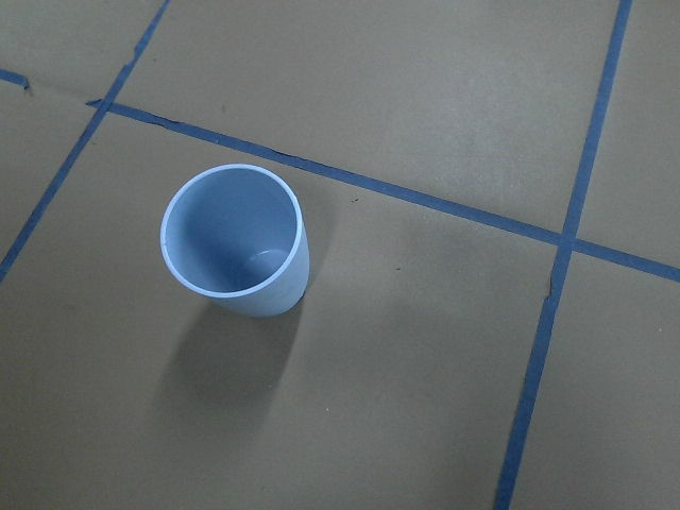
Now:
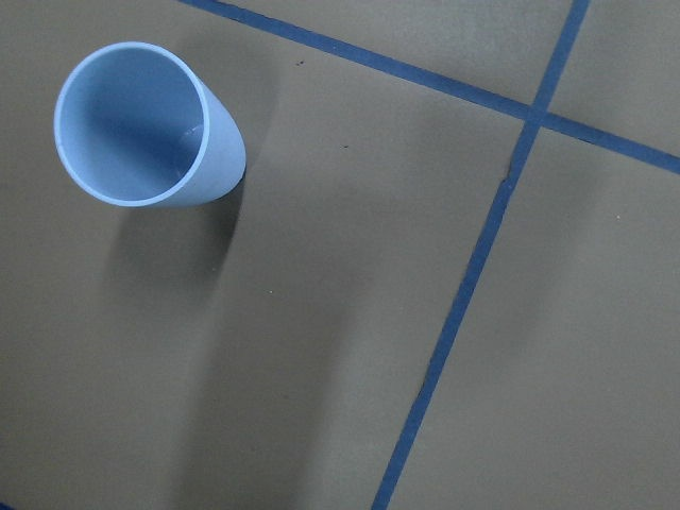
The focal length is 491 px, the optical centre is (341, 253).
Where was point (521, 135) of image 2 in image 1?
[556, 258]
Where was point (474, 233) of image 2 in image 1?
[526, 347]
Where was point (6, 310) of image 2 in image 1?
[47, 433]
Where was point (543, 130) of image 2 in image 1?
[575, 253]
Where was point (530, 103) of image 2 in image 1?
[560, 232]
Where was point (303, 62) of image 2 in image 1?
[357, 199]
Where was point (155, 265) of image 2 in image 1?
[210, 382]
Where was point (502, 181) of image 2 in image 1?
[545, 298]
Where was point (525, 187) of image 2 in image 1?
[568, 303]
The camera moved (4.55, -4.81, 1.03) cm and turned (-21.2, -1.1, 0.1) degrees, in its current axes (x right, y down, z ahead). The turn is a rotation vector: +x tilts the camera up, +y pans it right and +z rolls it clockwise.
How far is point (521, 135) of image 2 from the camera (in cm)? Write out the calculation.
Match in image 1: (556, 258)
Lens distortion: small
With the camera's turn undone = (556, 258) rotated by (21.2, 1.1, -0.1) degrees = (583, 67)
Disparity in y = 67 - 135 = -68 px
Pixels from centre = 67 - 253 = -186 px
Depth = (focal length * move down - pixels from centre * move ahead) / disparity = (491 * (-4.81) - (-186) * 1.03) / (-68) = (-2361.71 - (-191.58)) / (-68) = -2170.13 / (-68) = 31.9 cm
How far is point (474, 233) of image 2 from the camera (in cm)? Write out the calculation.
Match in image 1: (526, 347)
Lens distortion: small
With the camera's turn undone = (526, 347) rotated by (21.2, 1.1, -0.1) degrees = (537, 163)
Disparity in y = 163 - 233 = -70 px
Pixels from centre = 163 - 253 = -90 px
Depth = (focal length * move down - pixels from centre * move ahead) / disparity = (491 * (-4.81) - (-90) * 1.03) / (-70) = (-2361.71 - (-92.7)) / (-70) = -2269.01 / (-70) = 32.4 cm
